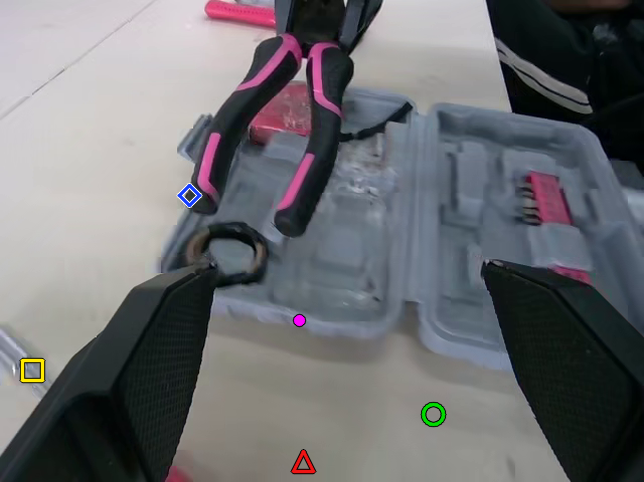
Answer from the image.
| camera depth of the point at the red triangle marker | 5.8 inches |
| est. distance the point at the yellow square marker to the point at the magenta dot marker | 4.6 inches |
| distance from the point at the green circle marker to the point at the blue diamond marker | 5.3 inches |
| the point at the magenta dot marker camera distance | 7.1 inches |
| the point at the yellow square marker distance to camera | 6.6 inches |
